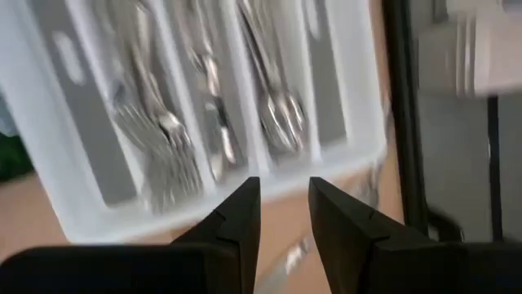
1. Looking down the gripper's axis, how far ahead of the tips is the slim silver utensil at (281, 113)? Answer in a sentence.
The slim silver utensil at (281, 113) is 0.155 meters ahead.
